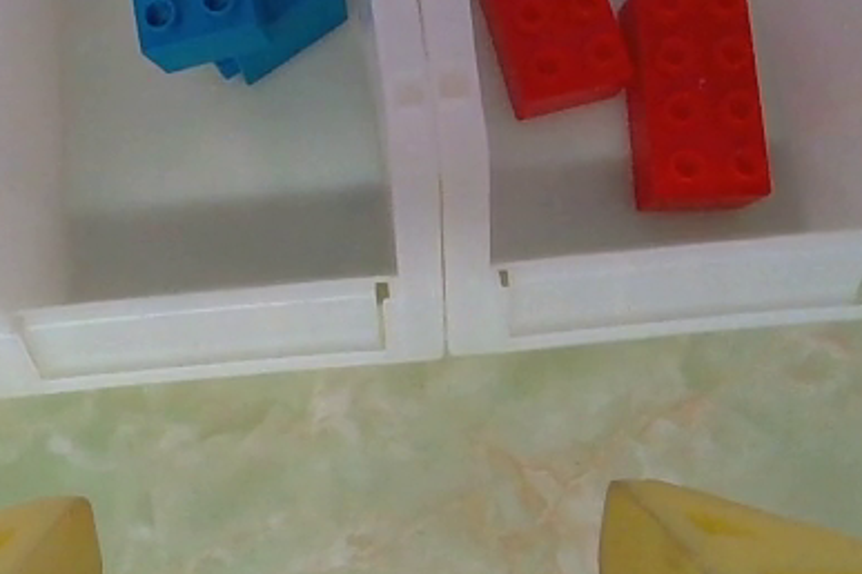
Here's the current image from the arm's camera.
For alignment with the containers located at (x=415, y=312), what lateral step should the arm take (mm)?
Right 19 mm

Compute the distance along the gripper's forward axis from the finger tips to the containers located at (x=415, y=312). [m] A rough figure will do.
Approximately 0.11 m

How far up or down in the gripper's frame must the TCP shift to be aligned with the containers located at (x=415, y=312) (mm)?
Down 45 mm

